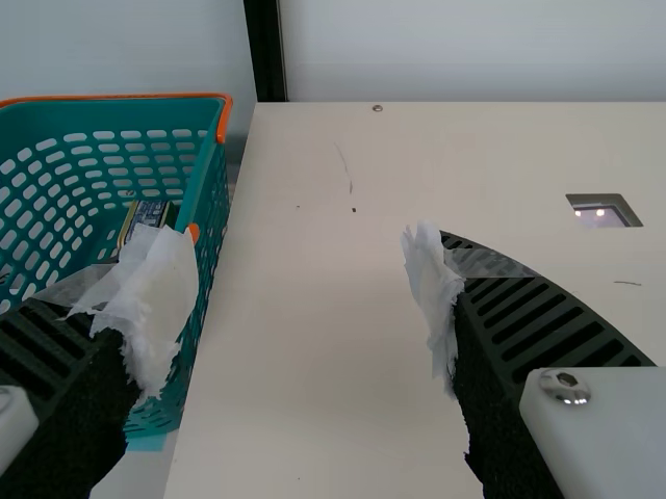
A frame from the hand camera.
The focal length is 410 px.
- camera-to-spot at pixel (212, 206) distance: 36.8cm
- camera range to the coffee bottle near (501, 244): not in view
